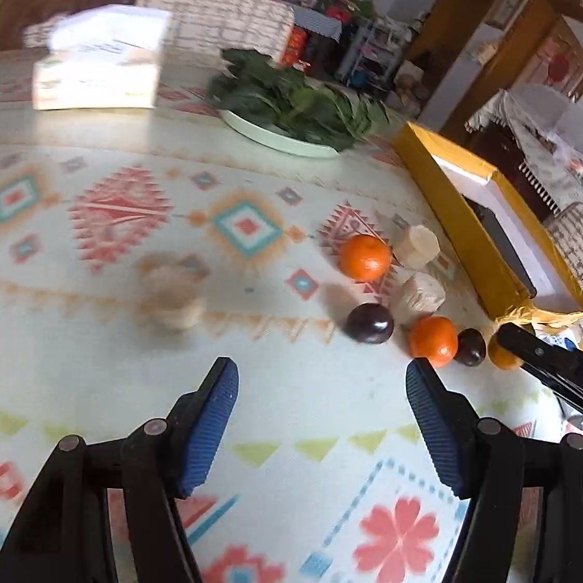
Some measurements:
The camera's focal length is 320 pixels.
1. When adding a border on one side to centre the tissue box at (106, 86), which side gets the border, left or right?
left
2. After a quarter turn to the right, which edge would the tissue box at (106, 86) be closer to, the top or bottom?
top
